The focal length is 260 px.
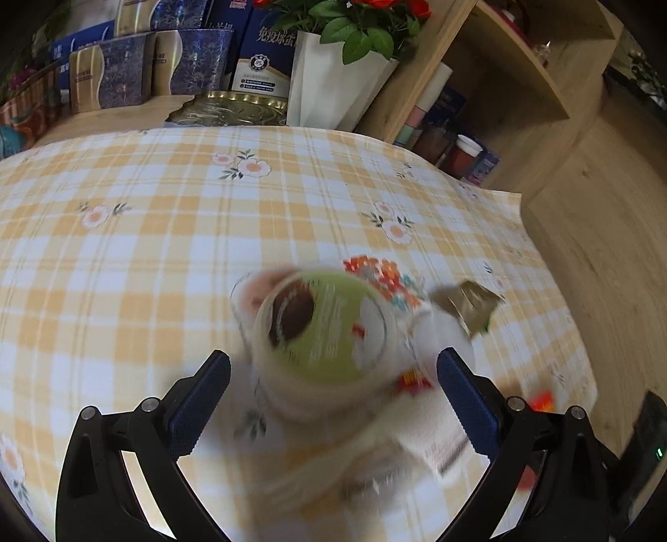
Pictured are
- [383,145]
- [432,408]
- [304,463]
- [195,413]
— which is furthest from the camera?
[383,145]

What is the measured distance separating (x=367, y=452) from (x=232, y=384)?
94 millimetres

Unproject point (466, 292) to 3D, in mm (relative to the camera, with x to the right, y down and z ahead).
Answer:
(109, 13, 187)

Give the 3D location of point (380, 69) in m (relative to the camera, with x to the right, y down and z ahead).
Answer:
(0.075, -0.317, 0.293)

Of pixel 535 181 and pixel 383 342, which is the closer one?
pixel 383 342

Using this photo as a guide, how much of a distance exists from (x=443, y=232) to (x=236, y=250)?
26.7cm

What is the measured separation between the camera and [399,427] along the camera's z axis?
0.466ft

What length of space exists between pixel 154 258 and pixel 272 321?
109mm

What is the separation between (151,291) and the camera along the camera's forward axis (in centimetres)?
14.6

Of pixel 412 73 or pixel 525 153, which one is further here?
pixel 525 153

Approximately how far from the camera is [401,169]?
39.2 cm

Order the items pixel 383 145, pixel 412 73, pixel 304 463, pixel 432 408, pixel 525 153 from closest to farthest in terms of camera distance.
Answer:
pixel 304 463 < pixel 432 408 < pixel 412 73 < pixel 383 145 < pixel 525 153

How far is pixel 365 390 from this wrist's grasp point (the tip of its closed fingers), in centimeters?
3.4

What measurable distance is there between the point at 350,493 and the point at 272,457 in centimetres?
5.5

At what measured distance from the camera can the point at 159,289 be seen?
149 mm

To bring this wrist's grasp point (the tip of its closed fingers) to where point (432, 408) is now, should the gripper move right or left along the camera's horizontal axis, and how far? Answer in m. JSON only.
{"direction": "right", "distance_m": 0.072}

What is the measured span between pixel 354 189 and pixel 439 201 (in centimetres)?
16.6

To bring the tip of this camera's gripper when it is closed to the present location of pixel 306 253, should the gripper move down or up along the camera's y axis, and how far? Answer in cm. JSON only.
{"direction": "up", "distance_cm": 5.4}

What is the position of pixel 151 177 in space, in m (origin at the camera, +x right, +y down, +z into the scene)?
(-0.183, -0.101, 0.199)

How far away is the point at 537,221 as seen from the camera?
0.563 m

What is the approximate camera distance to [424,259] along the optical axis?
271mm

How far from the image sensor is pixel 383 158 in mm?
389

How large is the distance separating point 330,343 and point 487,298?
0.454 ft

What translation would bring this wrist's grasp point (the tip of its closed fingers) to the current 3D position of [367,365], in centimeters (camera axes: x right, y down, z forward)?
(2.0, 1.4, 0.4)

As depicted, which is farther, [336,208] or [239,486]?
[336,208]

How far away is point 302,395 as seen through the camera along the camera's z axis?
122mm

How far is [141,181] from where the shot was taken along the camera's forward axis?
19.2 centimetres
